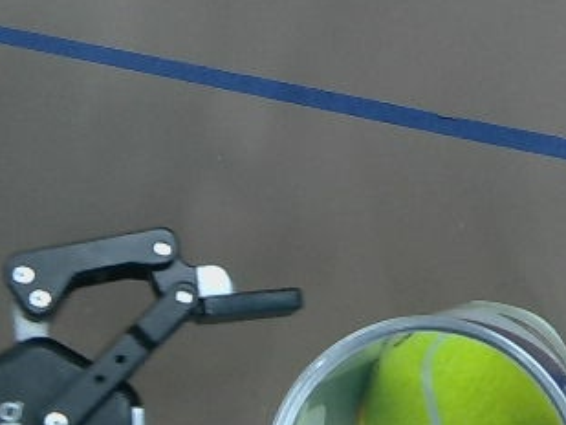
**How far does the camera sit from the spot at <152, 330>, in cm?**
I'd say 30 centimetres.

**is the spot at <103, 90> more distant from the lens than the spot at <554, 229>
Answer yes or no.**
yes

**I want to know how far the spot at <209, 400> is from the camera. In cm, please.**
It's 44 centimetres away.

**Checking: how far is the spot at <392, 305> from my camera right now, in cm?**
Maybe 42 centimetres.

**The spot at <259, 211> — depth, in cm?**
Roughly 44 centimetres from the viewpoint.

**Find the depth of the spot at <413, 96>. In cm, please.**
Somewhere near 42 centimetres.

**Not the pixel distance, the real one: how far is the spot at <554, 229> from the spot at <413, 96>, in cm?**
Around 9 centimetres.

